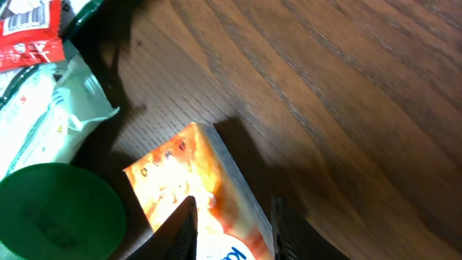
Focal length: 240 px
Q1. Scanning the photo from its left edge to its right, does the centre come after or before the green-lidded container at <63, 217>? Answer in JSON.
A1. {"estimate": "after"}

Q2. Moving the green-lidded container at <63, 217> the greatest distance sideways to touch a side border, which border, left or right, would it touch? Answer in JSON.
A2. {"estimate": "right"}

